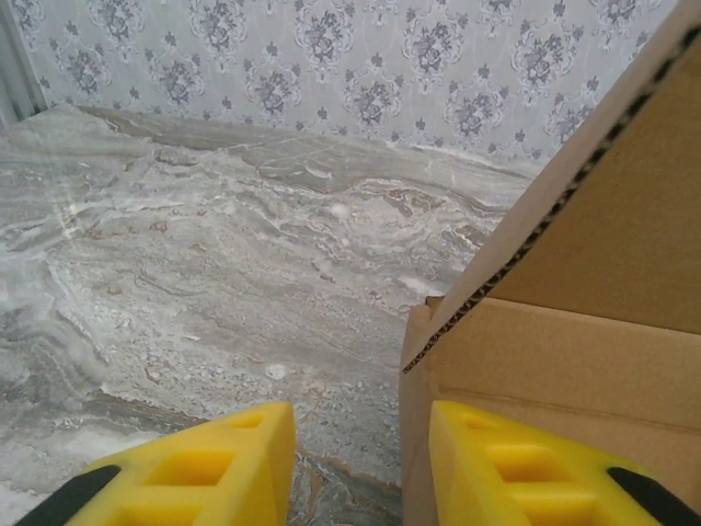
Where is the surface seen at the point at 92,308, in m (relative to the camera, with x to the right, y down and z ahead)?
(-0.156, 0.027, 0.253)

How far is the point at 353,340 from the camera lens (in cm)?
24.9

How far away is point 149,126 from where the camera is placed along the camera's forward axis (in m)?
0.477

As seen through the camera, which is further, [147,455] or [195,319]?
[195,319]

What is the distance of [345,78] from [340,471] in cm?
41.9

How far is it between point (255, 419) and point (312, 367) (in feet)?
0.505

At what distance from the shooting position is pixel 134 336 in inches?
9.40

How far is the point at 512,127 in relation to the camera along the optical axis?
1.612ft

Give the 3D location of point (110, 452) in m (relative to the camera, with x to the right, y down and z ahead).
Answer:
(-0.108, 0.083, 0.186)

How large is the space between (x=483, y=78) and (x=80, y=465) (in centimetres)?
47.7

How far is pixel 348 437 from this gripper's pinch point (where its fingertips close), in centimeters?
11.8

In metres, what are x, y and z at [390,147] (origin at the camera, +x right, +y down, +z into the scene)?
(0.038, -0.129, 0.478)

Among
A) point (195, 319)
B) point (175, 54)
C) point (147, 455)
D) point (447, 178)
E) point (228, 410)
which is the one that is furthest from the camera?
point (175, 54)

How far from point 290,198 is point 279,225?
0.143 feet

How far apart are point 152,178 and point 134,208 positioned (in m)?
0.053

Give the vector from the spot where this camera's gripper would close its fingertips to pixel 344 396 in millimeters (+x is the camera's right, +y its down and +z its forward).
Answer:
(-7, 32, 126)

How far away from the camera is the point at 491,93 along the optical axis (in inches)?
18.61

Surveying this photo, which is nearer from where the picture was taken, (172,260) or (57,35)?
(172,260)

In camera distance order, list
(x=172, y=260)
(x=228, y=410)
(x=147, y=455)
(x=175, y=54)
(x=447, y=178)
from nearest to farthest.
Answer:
(x=147, y=455) < (x=228, y=410) < (x=172, y=260) < (x=447, y=178) < (x=175, y=54)

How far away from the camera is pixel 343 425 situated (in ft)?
0.674

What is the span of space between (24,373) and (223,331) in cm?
9.8

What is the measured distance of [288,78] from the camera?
48.8 centimetres

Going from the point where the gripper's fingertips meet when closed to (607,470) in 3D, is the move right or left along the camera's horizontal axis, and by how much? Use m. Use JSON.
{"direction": "right", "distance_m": 0.035}

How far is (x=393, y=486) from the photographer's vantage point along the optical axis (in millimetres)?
184

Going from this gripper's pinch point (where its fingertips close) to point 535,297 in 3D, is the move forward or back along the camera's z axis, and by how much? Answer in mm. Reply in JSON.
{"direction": "forward", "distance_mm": 69}

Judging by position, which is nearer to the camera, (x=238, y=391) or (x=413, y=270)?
(x=238, y=391)

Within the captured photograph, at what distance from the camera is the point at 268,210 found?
1.161 feet
